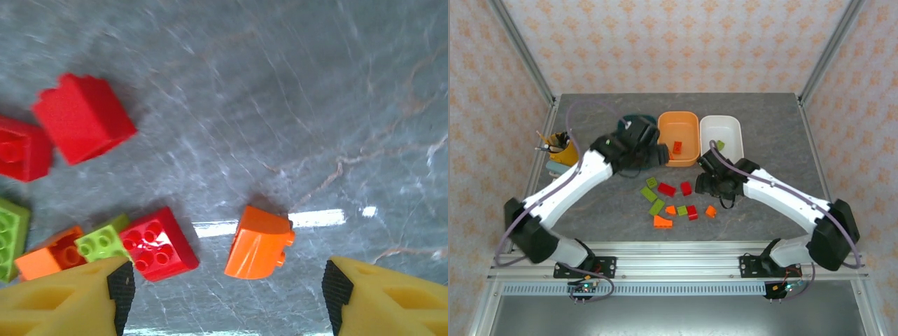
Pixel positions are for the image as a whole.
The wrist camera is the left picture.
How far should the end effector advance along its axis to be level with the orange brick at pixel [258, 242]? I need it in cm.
4.7 centimetres
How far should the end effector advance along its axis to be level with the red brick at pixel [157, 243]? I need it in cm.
6.4 centimetres
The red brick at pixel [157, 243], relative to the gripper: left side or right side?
left
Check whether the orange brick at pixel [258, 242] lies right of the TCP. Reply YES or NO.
YES
